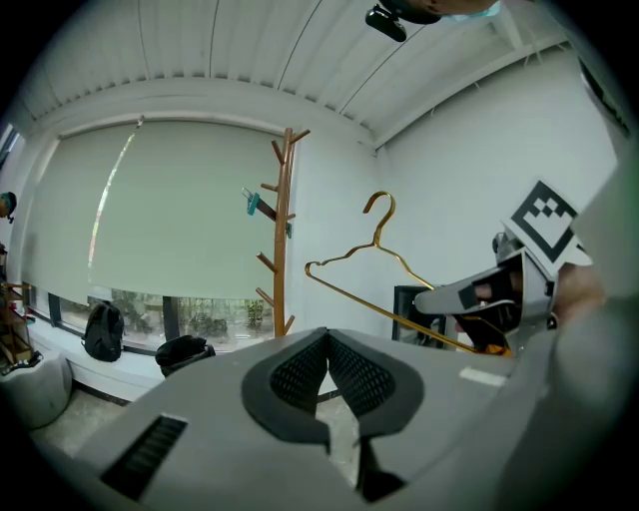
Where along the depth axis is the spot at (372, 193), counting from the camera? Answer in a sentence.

I'd estimate 1541 millimetres.

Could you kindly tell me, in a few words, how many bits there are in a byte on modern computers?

Eight bits

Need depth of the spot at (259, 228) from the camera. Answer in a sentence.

I'd say 1151 millimetres.

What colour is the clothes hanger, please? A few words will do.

Gold or orange-gold

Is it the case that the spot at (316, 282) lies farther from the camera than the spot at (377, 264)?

No.

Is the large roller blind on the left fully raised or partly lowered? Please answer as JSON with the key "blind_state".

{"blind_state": "partly lowered"}

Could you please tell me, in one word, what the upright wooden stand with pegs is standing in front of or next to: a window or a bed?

Window

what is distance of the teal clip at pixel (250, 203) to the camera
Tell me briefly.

Around 365 millimetres.

